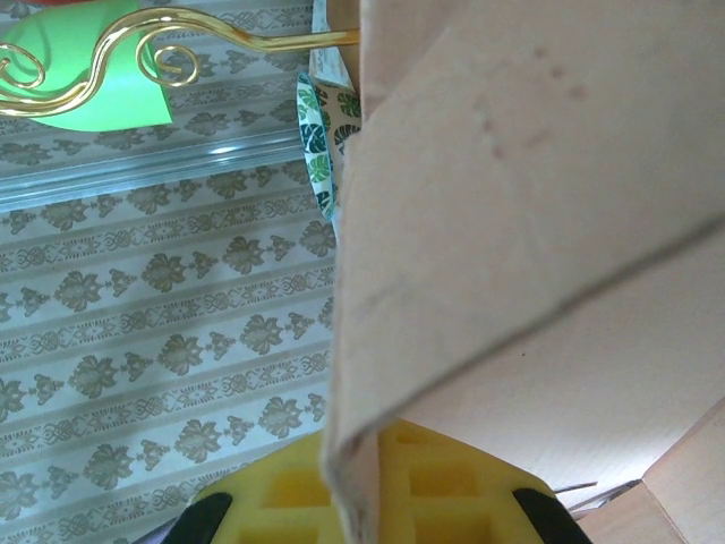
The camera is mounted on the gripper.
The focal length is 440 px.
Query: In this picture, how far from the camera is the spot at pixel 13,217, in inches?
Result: 28.4
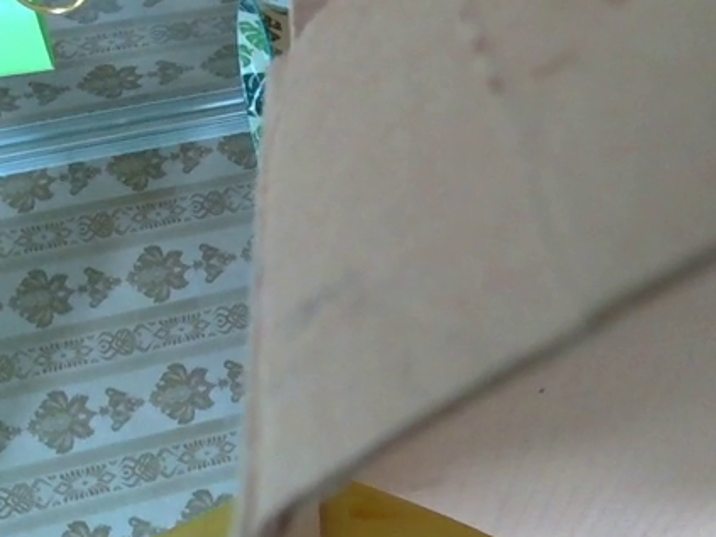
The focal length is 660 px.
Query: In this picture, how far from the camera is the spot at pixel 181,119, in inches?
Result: 31.0
